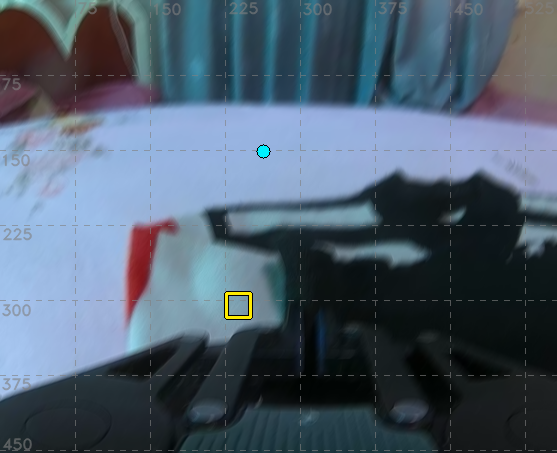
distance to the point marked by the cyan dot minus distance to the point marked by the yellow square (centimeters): 14.6
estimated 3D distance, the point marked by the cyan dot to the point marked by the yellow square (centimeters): 18.5
